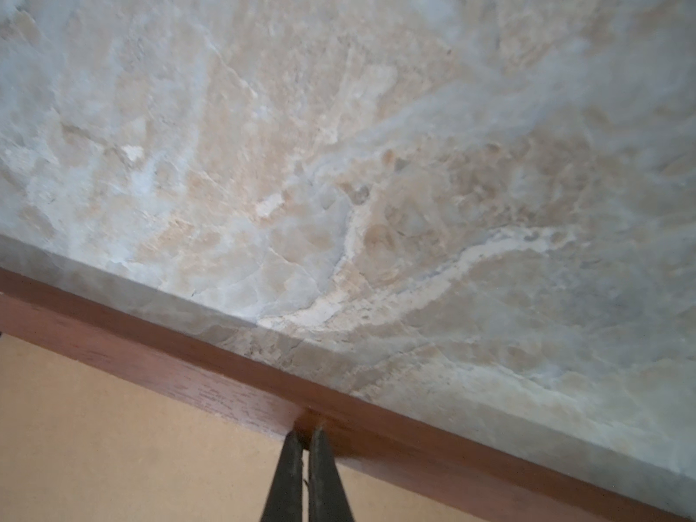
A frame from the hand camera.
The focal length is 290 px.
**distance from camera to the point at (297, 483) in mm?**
approx. 67 millimetres

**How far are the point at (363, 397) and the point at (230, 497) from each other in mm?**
approx. 72 millimetres

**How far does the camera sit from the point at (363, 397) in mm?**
approx. 105 millimetres

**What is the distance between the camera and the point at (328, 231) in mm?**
approx. 100 millimetres

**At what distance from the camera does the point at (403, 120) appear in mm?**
approx. 97 millimetres

